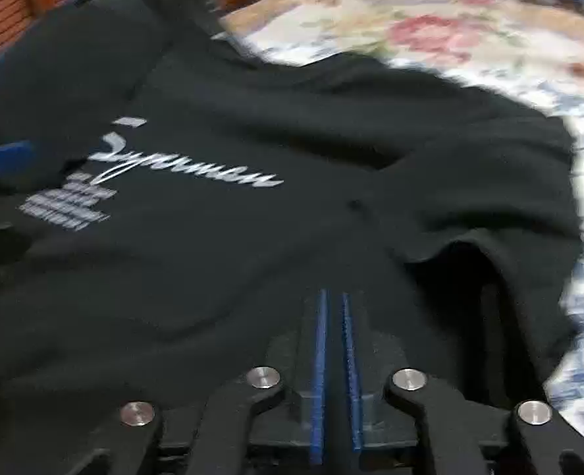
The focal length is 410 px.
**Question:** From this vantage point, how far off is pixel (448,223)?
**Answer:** 206 millimetres

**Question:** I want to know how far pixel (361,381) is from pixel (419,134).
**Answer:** 192 millimetres

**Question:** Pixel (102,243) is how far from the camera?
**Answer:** 249 millimetres

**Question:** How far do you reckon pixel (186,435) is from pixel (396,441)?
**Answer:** 39 millimetres

